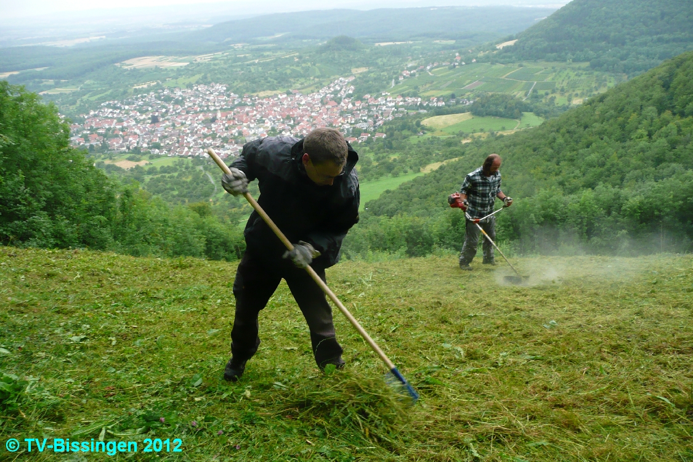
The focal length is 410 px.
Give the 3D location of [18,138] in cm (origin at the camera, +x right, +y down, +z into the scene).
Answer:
(-1092, -308, 1362)

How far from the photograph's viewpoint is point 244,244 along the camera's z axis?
24.3 metres

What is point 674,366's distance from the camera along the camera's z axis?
3.68 m

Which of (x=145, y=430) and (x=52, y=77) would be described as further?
(x=52, y=77)

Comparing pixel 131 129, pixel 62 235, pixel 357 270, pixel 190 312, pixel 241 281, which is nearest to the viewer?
pixel 241 281

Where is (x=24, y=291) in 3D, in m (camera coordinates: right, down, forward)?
(-4.76, 0.89, 6.06)

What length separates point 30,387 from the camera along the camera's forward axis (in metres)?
3.17

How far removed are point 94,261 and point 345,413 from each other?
23.9ft

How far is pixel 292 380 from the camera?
146 inches

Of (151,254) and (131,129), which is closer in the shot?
(151,254)

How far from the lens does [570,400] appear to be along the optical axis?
3316 millimetres

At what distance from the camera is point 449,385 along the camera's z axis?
364 cm

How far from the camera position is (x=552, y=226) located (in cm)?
1761

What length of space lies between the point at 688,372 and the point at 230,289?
6.46m

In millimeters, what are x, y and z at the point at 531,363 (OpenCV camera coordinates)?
(1824, 1306, 4027)

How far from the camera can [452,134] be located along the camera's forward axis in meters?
46.0

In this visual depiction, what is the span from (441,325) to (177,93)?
5737 centimetres

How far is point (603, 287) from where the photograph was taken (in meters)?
6.42

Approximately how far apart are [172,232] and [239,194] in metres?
17.9

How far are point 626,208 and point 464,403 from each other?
49.7 ft

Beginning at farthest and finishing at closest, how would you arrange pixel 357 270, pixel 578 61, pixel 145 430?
pixel 578 61 > pixel 357 270 > pixel 145 430

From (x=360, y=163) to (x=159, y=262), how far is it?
28278 mm

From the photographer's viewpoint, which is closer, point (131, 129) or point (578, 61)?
point (131, 129)
